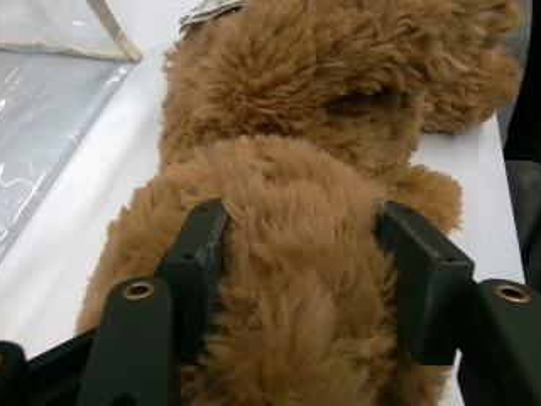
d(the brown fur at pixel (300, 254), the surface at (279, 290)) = 0.010m.
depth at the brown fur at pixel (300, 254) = 0.090m.
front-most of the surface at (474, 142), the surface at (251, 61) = The surface at (251, 61).
